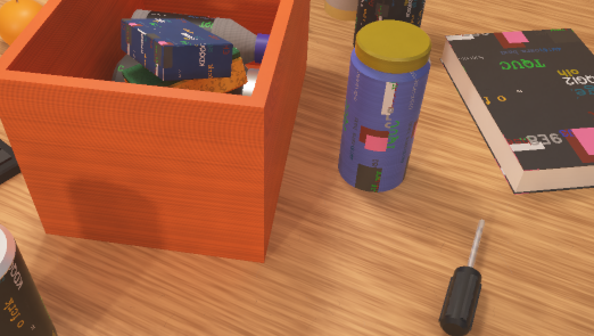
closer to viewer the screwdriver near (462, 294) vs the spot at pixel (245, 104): The spot at pixel (245, 104).
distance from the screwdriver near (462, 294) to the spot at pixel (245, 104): 23.0 centimetres.
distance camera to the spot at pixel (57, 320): 47.9 centimetres.
